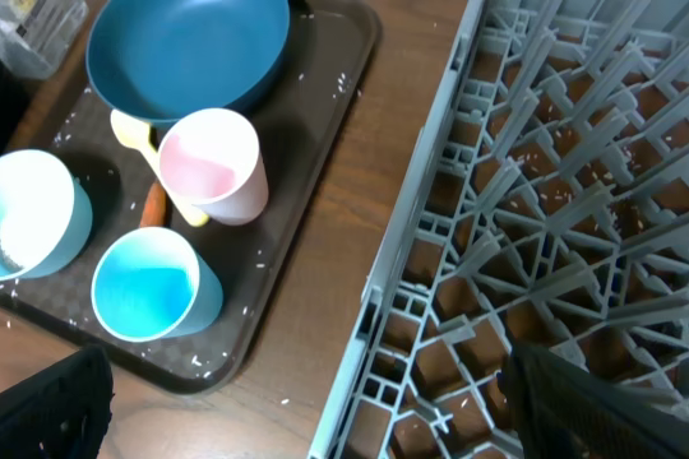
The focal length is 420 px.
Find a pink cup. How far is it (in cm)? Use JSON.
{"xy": [211, 163], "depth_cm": 34.7}
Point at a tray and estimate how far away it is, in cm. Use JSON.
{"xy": [192, 362], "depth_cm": 33.7}
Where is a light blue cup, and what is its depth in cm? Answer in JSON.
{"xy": [24, 182], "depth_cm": 39.1}
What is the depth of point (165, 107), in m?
0.419
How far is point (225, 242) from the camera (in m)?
0.366
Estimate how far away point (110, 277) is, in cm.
29.2
